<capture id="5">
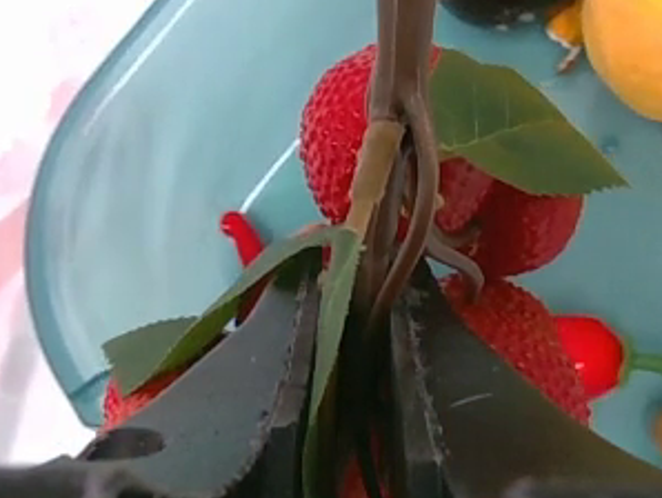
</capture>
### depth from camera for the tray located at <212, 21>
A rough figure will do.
30 centimeters.

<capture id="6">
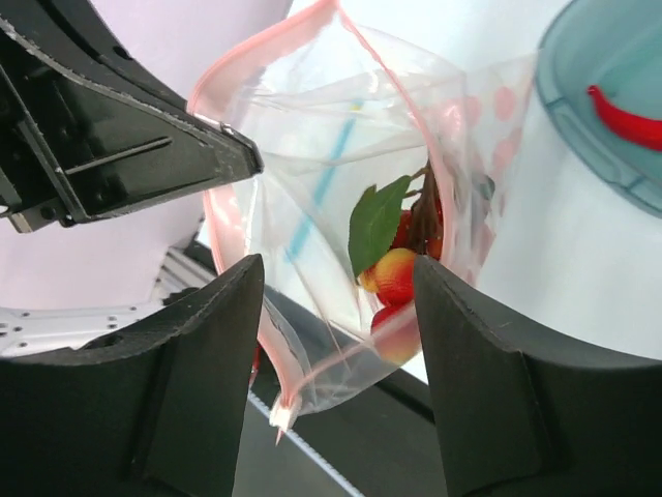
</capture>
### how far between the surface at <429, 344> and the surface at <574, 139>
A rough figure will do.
36 centimeters.

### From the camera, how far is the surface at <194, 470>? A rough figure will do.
9 centimeters.

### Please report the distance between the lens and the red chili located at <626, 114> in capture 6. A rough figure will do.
38 centimeters.

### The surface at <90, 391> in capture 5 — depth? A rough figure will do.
29 centimeters.

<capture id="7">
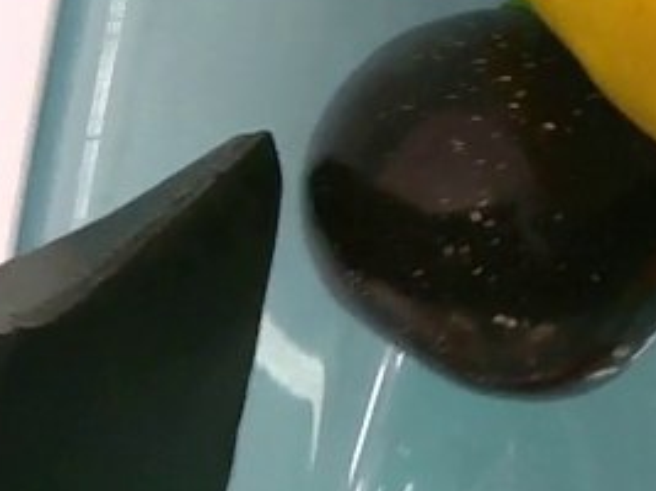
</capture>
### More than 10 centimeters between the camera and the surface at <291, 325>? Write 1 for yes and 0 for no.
1

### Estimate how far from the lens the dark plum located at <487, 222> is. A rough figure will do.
12 centimeters.

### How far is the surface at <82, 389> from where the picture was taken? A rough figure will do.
10 centimeters.

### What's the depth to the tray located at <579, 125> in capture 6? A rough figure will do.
39 centimeters.

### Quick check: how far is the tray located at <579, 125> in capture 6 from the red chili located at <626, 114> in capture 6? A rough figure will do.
4 centimeters.

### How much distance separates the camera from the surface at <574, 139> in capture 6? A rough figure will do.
39 centimeters.

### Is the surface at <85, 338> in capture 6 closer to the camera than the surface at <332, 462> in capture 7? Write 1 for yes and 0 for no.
0

